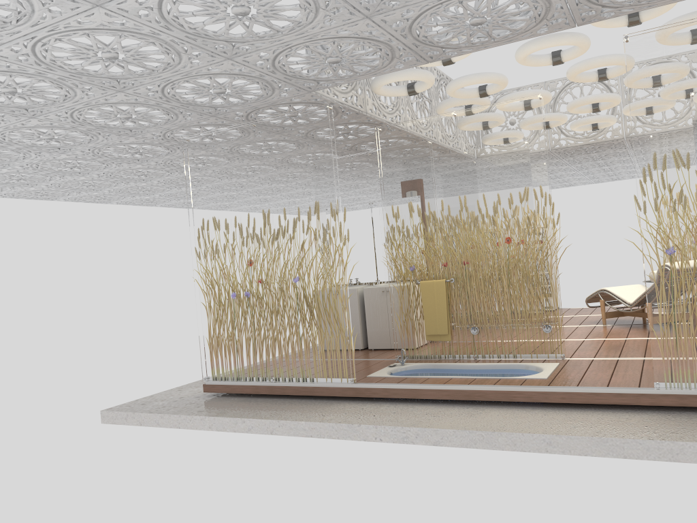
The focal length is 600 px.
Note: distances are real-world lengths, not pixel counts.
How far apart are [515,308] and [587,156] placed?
22.3 ft

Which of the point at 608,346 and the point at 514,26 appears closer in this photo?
the point at 514,26

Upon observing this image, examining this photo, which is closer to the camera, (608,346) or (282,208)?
(282,208)

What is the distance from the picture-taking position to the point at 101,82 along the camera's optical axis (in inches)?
199

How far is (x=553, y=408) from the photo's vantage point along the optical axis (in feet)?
15.7

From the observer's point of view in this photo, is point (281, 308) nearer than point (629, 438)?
No

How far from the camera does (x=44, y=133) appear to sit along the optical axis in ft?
21.4

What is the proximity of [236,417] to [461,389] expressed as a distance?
78.5 inches

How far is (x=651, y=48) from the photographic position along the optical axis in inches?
171

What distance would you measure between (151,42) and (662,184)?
380cm

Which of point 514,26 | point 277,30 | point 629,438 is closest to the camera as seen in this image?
point 629,438

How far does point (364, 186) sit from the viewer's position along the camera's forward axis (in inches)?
324

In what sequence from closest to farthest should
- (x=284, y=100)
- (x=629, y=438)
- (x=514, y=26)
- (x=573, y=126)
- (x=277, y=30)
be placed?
1. (x=629, y=438)
2. (x=277, y=30)
3. (x=514, y=26)
4. (x=284, y=100)
5. (x=573, y=126)

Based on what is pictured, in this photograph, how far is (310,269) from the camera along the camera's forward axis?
5742 mm

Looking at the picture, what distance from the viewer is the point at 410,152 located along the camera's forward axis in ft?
21.5

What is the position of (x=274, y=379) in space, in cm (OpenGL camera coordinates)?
(-73, -117, -598)

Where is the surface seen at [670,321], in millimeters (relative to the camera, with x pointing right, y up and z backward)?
(2316, -434, -4347)

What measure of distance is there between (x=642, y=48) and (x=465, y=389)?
116 inches

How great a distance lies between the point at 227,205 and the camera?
6182mm

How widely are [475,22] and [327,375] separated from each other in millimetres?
3305

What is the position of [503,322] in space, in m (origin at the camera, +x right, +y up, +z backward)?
(1.58, -0.62, -6.16)

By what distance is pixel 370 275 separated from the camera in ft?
26.9

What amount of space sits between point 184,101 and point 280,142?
3.27ft
